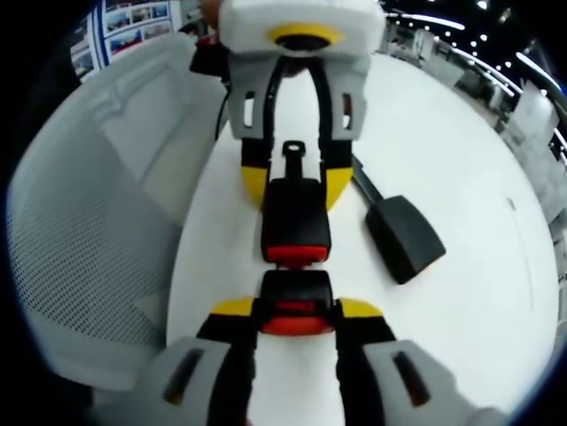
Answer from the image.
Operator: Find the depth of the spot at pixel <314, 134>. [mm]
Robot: 239 mm
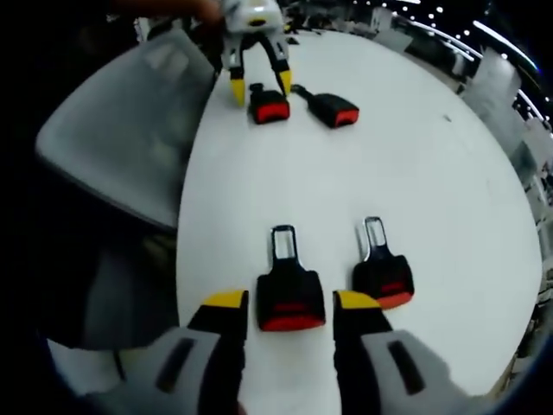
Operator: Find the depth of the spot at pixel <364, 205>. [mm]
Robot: 178 mm
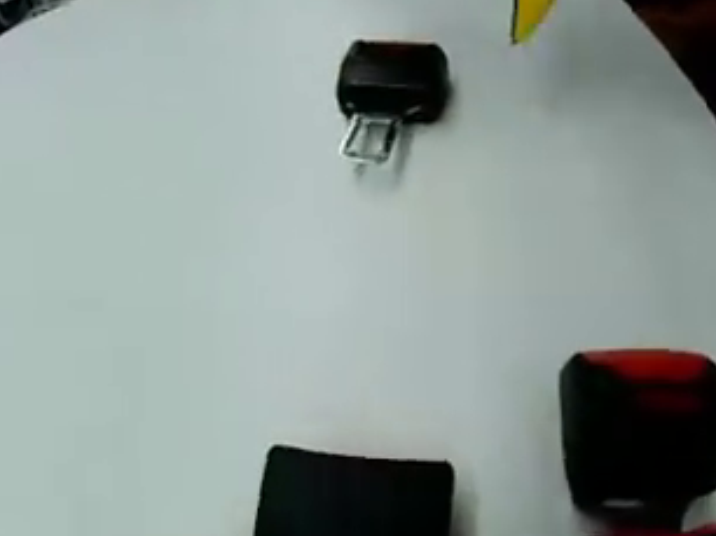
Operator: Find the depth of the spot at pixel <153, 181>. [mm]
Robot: 254 mm
